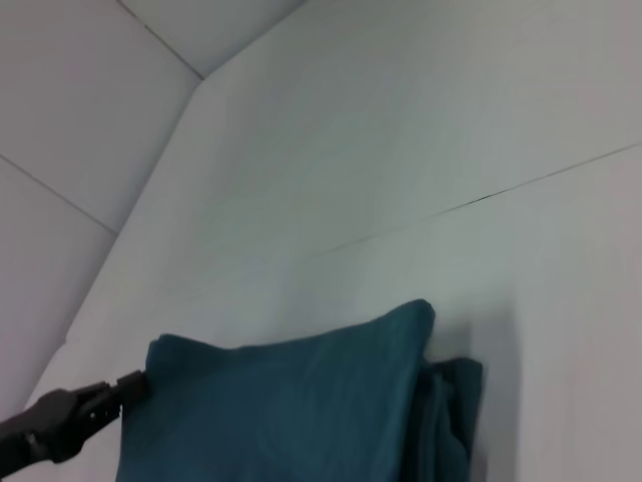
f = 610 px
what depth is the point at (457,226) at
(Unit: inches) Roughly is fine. 17in.
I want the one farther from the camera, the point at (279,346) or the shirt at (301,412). The point at (279,346).
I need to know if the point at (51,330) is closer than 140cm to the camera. Yep.
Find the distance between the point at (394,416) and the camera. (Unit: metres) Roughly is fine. 0.34m.
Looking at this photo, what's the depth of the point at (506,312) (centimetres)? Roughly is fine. 35cm.
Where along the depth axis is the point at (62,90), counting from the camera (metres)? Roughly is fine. 1.01m.
